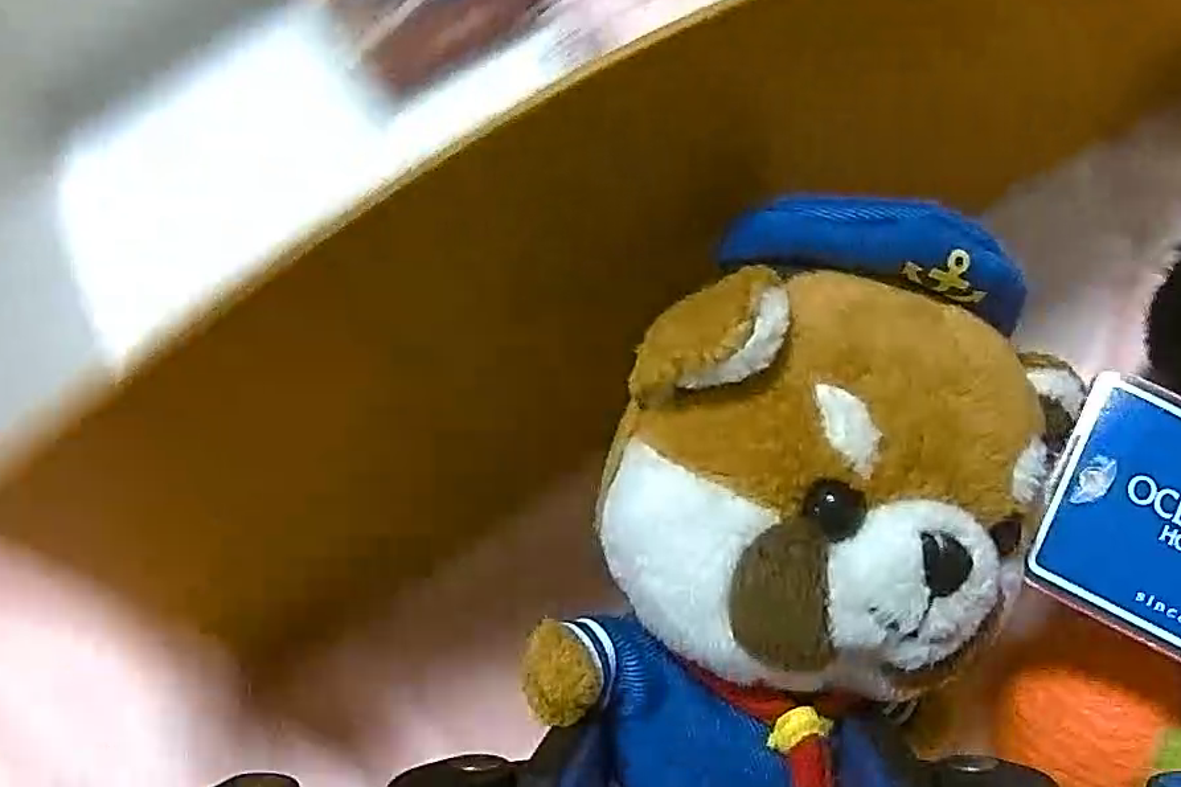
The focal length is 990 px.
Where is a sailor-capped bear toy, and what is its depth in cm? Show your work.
Position in the image: (835, 443)
Edge pixels: (598, 532), (959, 668)
Span in the image = sqrt((959 - 598)**2 + (668 - 532)**2) = 386 px
Actual span ~ 5.2 cm
Distance = focal length * actual span / span in the image = 990 * 5.2 / 386 = 13.3 cm
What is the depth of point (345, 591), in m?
0.179
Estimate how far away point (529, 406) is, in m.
0.166
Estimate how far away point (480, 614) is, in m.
0.195
